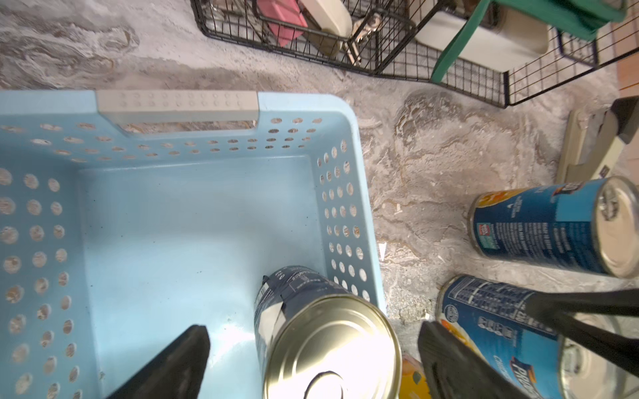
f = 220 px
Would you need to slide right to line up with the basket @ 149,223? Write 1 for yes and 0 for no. 0
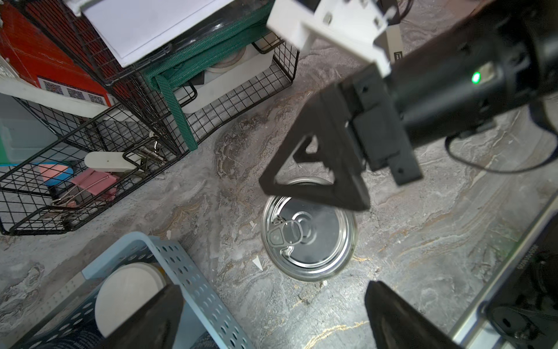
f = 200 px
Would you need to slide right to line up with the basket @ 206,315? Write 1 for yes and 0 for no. 0
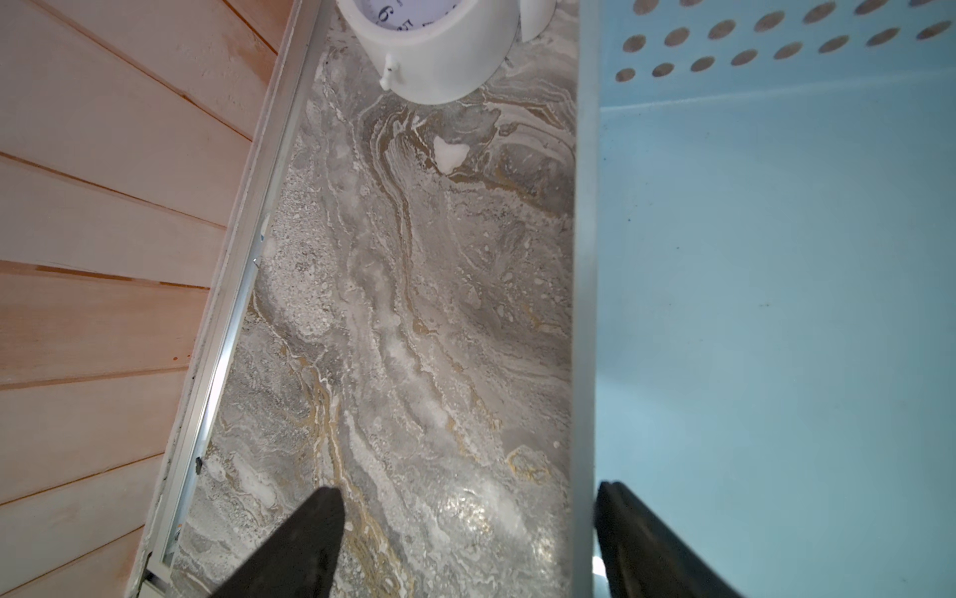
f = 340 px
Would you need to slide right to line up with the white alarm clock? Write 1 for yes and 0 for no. 0
